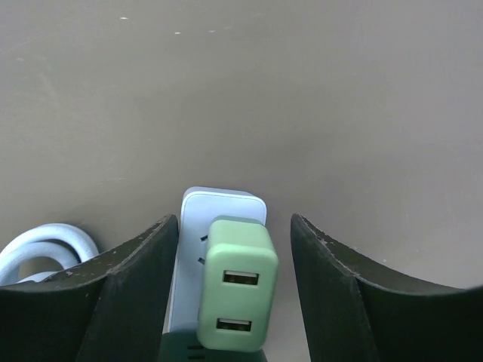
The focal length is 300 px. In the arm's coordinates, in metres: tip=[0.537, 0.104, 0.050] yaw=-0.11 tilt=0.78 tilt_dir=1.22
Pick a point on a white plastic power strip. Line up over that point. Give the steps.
White plastic power strip: pixel (205, 204)
Spot straight below the gripper: (234, 223)
Offset right in the picture ≈ -0.013 m
Offset up in the picture ≈ 0.010 m
Picture right, in the arm's axes = (cos(yaw), sin(yaw)) = (cos(-0.11), sin(-0.11)) = (0.994, -0.110)
Picture up, in the arm's axes = (-sin(yaw), cos(yaw)) = (0.110, 0.994)
Move = offset right × picture right + offset up × picture up = -0.013 × (0.994, -0.110) + 0.010 × (0.110, 0.994) = (-0.012, 0.011) m
Goal = tip + move = (0.537, 0.104) + (-0.012, 0.011) = (0.525, 0.115) m
Distance to move = √((-0.012)² + 0.011²) = 0.016 m
Lined up before moving (within 0.02 m)? 0.016 < 0.02, so yes
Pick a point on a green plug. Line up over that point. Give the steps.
Green plug: pixel (242, 260)
Spot straight below the gripper: (234, 223)
Offset right in the picture ≈ -0.003 m
Offset up in the picture ≈ -0.007 m
Picture right, in the arm's axes = (cos(yaw), sin(yaw)) = (cos(-0.11), sin(-0.11)) = (0.994, -0.110)
Picture up, in the arm's axes = (-sin(yaw), cos(yaw)) = (0.110, 0.994)
Move = offset right × picture right + offset up × picture up = -0.003 × (0.994, -0.110) + (-0.007) × (0.110, 0.994) = (-0.004, -0.007) m
Goal = tip + move = (0.537, 0.104) + (-0.004, -0.007) = (0.533, 0.097) m
Distance to move = √((-0.004)² + (-0.007)²) = 0.008 m
Lined up before moving (within 0.02 m)? 0.008 < 0.02, so yes
